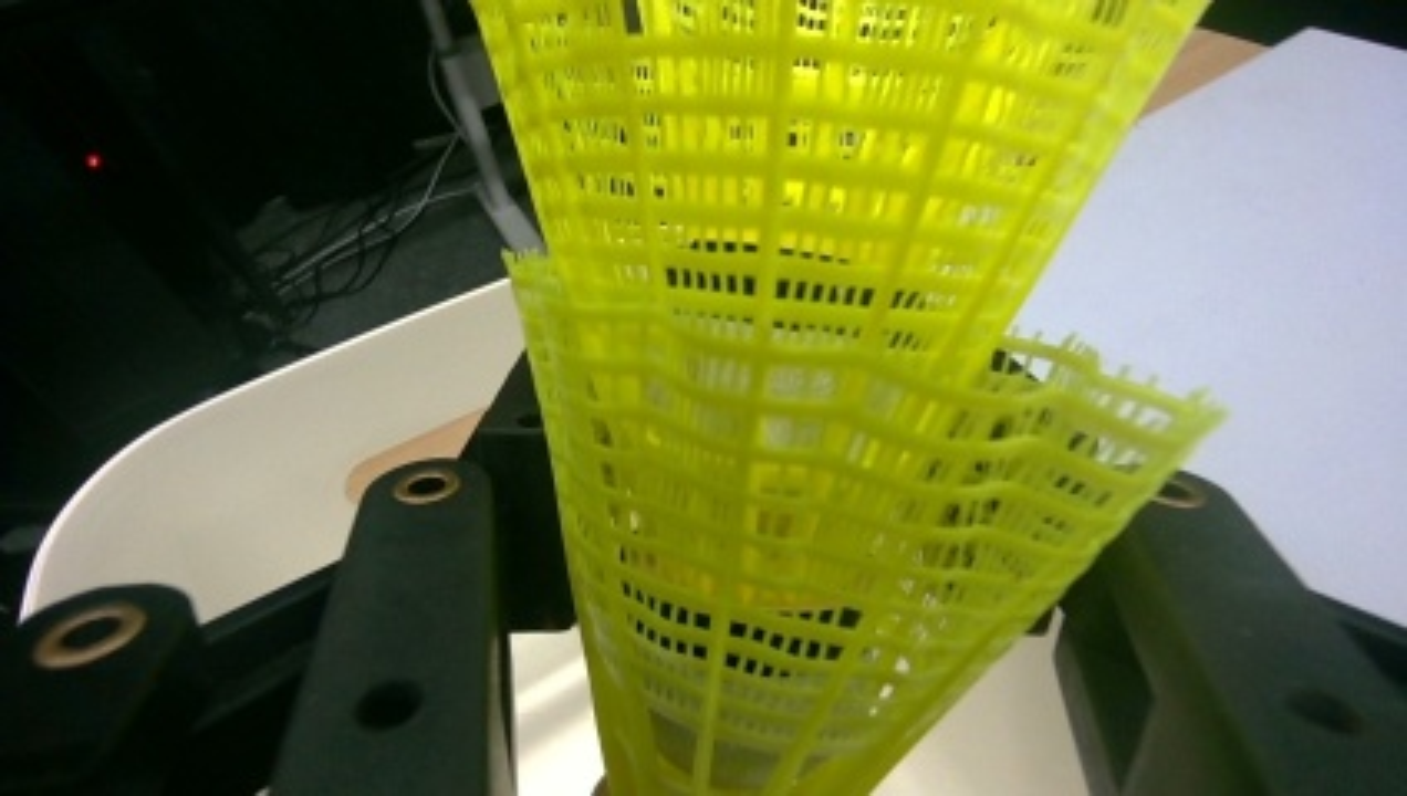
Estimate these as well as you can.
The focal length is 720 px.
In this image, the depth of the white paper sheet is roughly 0.388 m.
